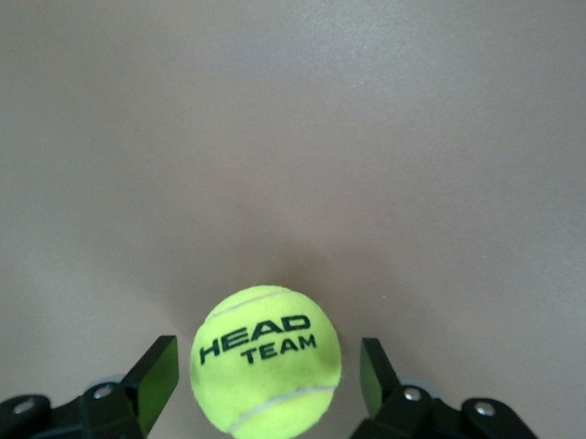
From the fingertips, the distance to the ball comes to 3.9cm.
